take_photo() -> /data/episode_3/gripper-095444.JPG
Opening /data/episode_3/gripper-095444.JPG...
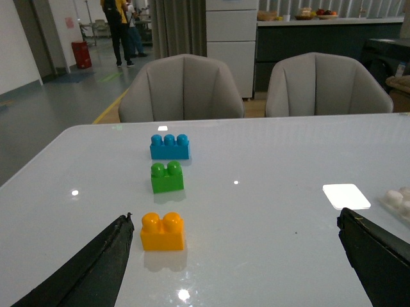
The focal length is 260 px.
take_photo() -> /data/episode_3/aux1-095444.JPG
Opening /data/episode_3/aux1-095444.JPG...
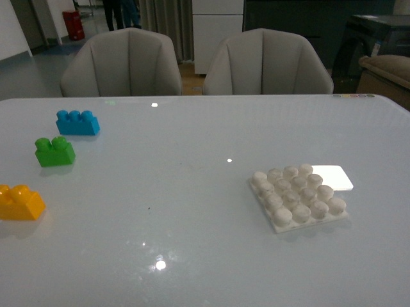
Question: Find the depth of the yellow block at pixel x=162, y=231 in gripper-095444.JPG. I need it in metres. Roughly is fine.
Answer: about 0.38 m

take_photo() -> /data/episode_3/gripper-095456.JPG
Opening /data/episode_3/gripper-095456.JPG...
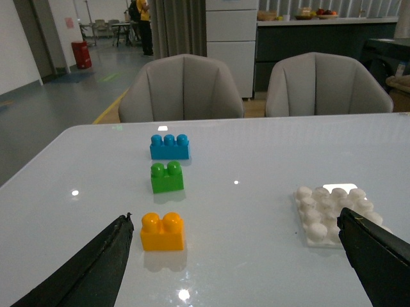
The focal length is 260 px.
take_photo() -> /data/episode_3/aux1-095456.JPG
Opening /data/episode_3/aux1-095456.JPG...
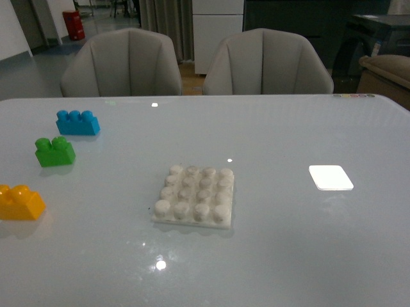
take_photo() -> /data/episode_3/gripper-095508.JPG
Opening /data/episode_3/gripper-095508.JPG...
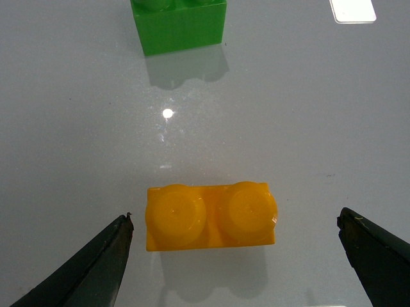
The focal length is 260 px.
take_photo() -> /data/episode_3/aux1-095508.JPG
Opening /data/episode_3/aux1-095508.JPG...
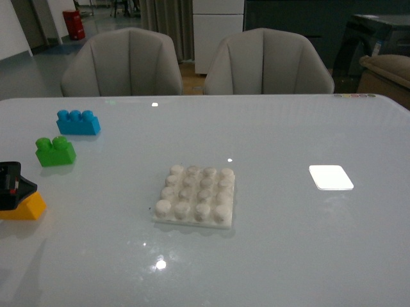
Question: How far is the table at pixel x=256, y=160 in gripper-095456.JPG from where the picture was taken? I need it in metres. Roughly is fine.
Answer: about 0.63 m

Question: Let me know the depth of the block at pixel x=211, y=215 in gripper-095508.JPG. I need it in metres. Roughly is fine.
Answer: about 0.12 m

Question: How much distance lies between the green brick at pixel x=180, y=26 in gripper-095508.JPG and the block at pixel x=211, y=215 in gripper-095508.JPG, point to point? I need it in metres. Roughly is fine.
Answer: about 0.14 m

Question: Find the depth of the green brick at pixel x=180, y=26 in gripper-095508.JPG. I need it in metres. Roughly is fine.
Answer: about 0.19 m

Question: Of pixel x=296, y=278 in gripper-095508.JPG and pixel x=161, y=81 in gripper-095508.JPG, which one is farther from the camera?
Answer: pixel x=161, y=81 in gripper-095508.JPG

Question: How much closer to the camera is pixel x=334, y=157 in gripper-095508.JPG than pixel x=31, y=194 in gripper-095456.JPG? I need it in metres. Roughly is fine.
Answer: 0.36 m

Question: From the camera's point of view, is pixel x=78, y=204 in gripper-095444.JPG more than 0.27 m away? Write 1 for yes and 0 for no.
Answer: 1

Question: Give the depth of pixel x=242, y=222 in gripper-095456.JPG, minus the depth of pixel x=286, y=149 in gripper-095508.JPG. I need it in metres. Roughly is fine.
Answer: 0.26 m

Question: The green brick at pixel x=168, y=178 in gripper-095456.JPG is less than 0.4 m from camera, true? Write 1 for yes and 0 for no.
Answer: 0

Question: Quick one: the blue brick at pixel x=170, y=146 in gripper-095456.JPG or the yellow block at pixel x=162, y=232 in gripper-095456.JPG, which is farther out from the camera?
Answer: the blue brick

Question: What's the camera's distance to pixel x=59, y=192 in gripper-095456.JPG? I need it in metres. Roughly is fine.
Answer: about 0.56 m

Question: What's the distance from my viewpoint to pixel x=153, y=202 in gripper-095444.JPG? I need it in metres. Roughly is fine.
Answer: about 0.51 m

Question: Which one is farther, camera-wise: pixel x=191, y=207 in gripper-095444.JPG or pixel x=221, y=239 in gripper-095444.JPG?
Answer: pixel x=191, y=207 in gripper-095444.JPG

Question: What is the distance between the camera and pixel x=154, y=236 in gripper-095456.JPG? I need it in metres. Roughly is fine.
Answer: about 0.38 m

